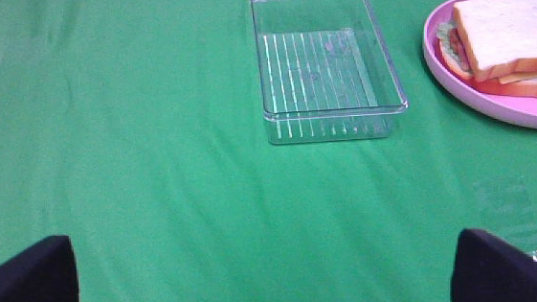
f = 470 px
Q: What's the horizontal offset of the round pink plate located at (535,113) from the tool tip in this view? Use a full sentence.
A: The side-to-side move that centers the gripper on the round pink plate is 262 mm right.
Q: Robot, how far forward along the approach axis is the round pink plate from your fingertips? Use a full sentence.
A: Along the tool axis, the round pink plate sits beyond the tool tip by 327 mm.
